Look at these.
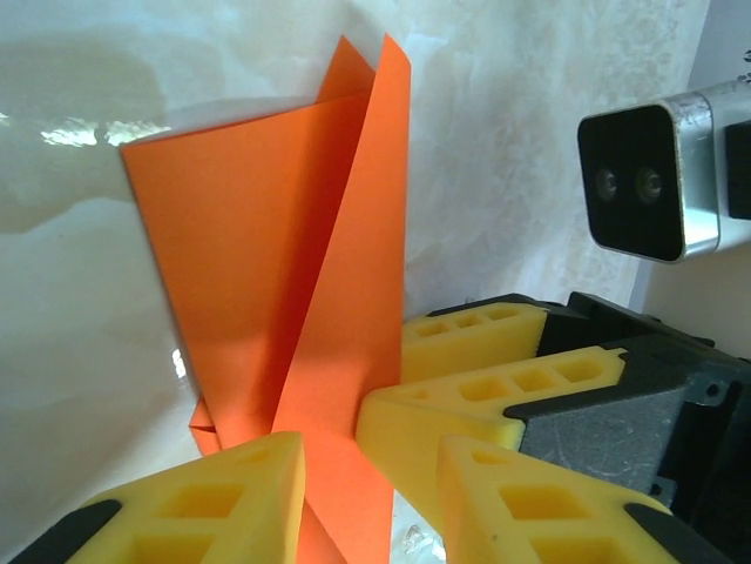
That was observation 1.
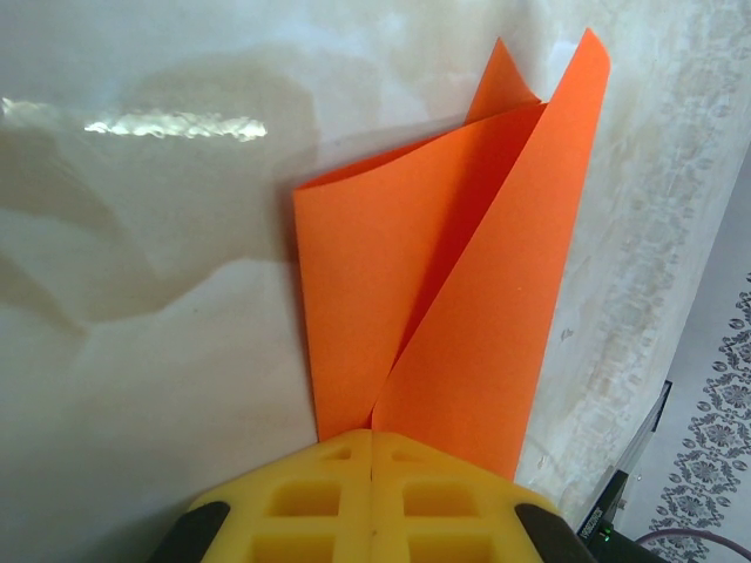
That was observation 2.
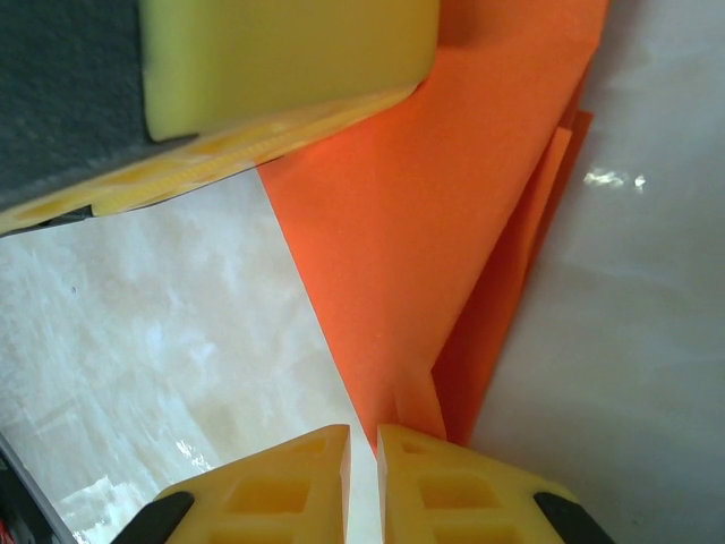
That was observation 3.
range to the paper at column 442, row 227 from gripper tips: 2 in
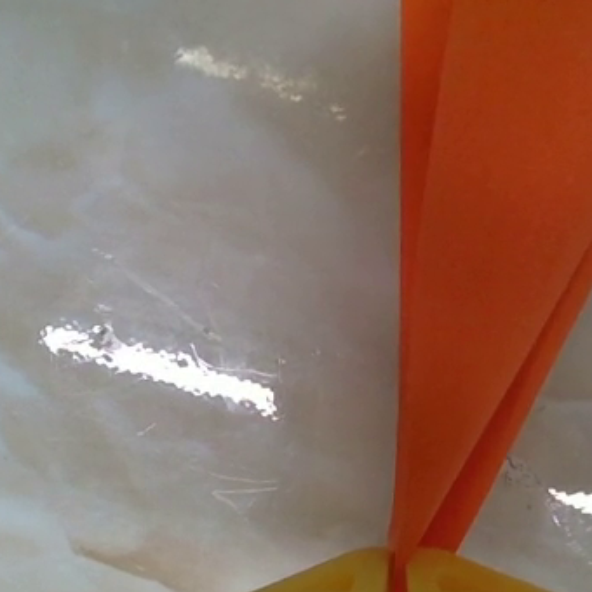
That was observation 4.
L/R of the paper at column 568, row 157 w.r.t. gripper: Right
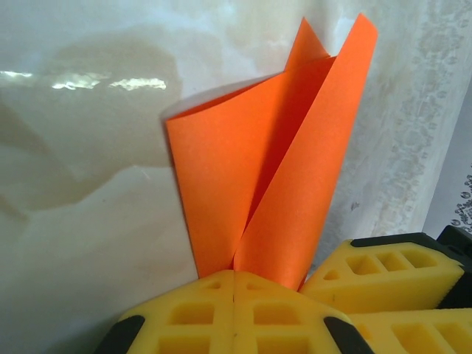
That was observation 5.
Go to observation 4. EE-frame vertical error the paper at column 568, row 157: Up 2 in
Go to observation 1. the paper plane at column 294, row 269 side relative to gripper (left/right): Left
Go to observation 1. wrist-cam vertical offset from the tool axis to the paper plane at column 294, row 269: Up 1 in
